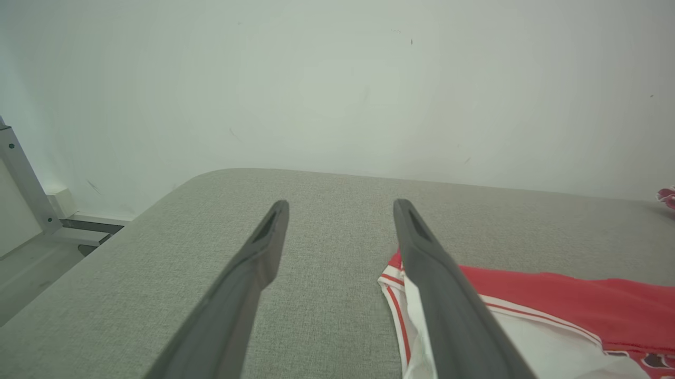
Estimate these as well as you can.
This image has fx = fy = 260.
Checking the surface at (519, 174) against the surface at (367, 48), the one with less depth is the surface at (367, 48).
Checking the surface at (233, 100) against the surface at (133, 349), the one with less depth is the surface at (133, 349).
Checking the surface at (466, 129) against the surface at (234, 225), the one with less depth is the surface at (234, 225).
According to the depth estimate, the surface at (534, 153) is 61.0 cm from the camera.
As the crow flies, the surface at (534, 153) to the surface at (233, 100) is 73.1 cm.
